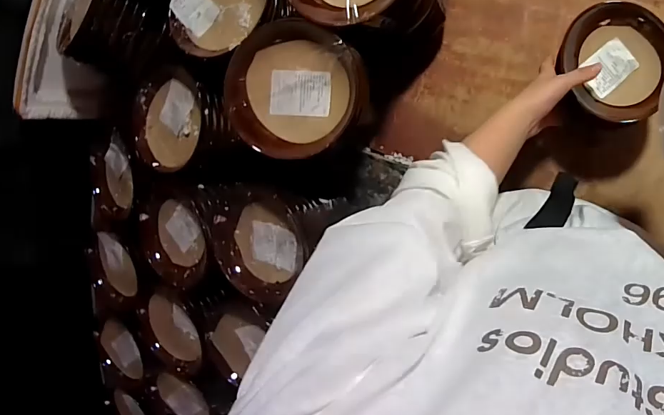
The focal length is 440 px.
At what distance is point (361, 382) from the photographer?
0.204m

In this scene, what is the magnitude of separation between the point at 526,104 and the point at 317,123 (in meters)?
0.221

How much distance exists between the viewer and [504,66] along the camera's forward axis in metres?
0.562

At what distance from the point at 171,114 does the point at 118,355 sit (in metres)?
0.461

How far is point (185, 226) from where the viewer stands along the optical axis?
61.3 cm

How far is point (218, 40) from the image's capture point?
1.707 feet

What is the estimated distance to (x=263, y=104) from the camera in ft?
1.582

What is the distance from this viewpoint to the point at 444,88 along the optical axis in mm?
601

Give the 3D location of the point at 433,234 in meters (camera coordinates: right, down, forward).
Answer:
(0.078, 0.021, 0.334)

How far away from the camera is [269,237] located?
21.34 inches

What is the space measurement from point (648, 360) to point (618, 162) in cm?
41.1

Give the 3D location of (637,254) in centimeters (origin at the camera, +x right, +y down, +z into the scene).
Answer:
(22.0, 4.2, 26.6)

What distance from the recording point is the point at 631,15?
35.4cm

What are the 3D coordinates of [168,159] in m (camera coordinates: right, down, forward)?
(-0.231, -0.057, 0.581)

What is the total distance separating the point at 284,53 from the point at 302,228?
19.3 centimetres

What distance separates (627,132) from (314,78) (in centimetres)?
42.3

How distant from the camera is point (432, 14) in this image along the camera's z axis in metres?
0.496
